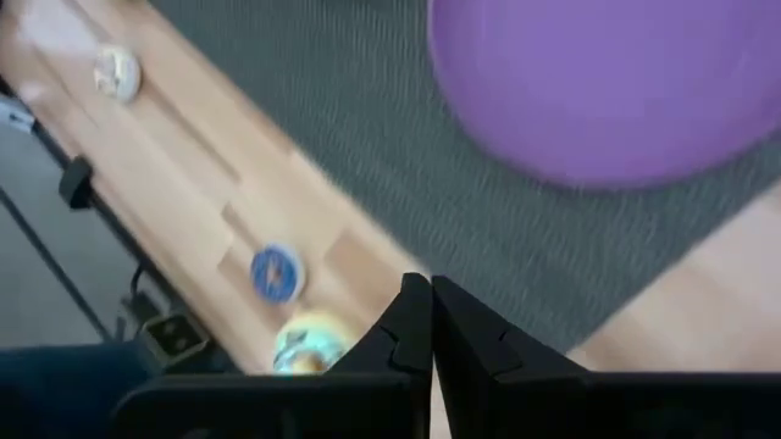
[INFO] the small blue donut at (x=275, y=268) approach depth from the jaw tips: 18 centimetres
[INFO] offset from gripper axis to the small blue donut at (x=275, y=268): left by 10 centimetres, then down by 9 centimetres
